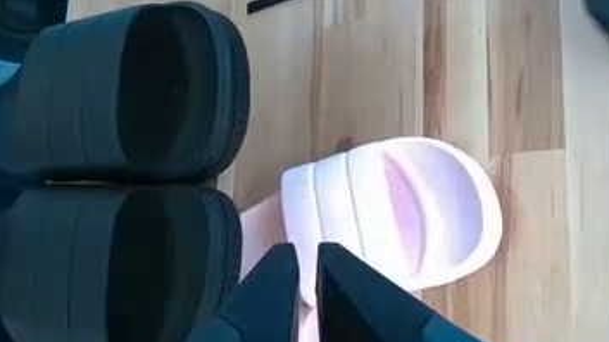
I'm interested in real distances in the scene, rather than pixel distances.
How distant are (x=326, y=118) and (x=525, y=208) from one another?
0.539ft

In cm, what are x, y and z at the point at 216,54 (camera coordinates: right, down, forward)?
(-4.3, -5.6, 26.6)

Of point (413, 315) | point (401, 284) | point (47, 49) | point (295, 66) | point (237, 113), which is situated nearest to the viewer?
point (413, 315)

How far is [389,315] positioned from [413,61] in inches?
13.68

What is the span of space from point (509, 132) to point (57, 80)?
26.7 cm

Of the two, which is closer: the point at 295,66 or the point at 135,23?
the point at 135,23

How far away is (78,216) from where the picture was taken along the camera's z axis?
0.273m

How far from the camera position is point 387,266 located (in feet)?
1.115

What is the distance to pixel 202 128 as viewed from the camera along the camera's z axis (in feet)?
0.876

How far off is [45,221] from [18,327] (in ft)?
0.195

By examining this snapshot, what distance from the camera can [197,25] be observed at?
282 mm

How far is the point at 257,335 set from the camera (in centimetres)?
6.8

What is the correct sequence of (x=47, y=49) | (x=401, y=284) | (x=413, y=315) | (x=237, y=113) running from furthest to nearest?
(x=401, y=284)
(x=47, y=49)
(x=237, y=113)
(x=413, y=315)

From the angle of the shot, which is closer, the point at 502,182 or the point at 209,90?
the point at 209,90

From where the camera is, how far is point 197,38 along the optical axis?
28.3cm

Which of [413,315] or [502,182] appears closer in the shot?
[413,315]

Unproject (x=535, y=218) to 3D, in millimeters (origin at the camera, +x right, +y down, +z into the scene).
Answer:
(134, 28, 337)

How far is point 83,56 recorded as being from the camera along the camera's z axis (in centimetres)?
28.6

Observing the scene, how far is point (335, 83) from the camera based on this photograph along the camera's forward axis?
1.453ft

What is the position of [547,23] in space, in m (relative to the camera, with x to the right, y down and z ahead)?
(0.146, -0.089, 0.350)

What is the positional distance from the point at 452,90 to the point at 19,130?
10.70 inches

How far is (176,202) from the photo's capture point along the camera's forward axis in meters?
0.272

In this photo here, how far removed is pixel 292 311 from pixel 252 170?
41.0 centimetres
